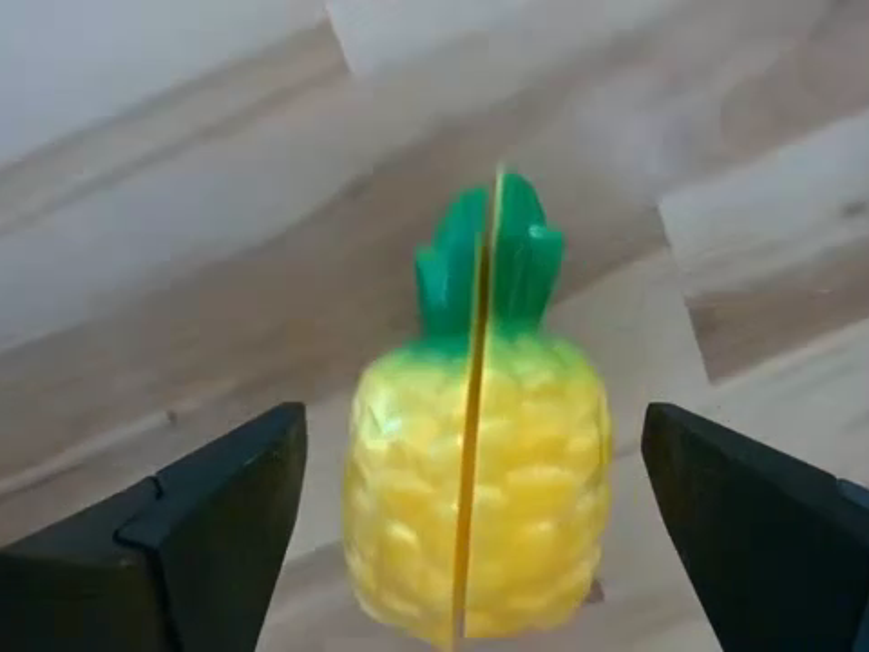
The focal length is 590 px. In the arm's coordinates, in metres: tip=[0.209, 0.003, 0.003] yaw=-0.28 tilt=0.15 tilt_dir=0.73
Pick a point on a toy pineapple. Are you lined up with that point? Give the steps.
Toy pineapple: pixel (475, 475)
Going straight down, the gripper lands at: (489, 434)
Gap right in the picture ≈ -0.004 m
Gap up in the picture ≈ 0.001 m
Picture right, in the arm's axes = (cos(yaw), sin(yaw)) = (cos(-0.28), sin(-0.28)) = (0.961, -0.276)
Picture up, in the arm's axes = (-sin(yaw), cos(yaw)) = (0.276, 0.961)
Move = gap right · picture right + gap up · picture up = -0.004 · (0.961, -0.276) + 0.001 · (0.276, 0.961) = (-0.004, 0.002) m
New position = tip + move = (0.209, 0.003) + (-0.004, 0.002) = (0.205, 0.005) m
Length of the move = √((-0.004)² + 0.002²) = 0.004 m
Lined up (within 0.02 m)? 0.004 < 0.02, so yes
